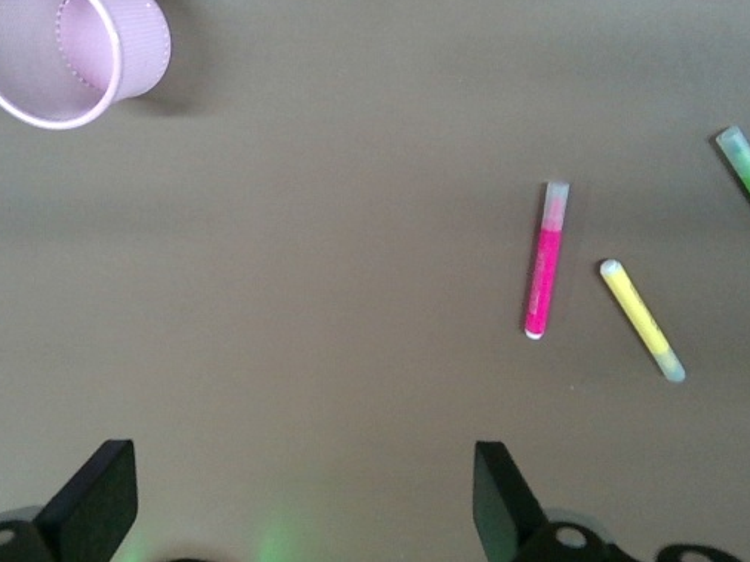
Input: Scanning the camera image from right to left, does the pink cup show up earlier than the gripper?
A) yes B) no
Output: B)
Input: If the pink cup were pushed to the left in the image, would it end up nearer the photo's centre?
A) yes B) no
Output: B)
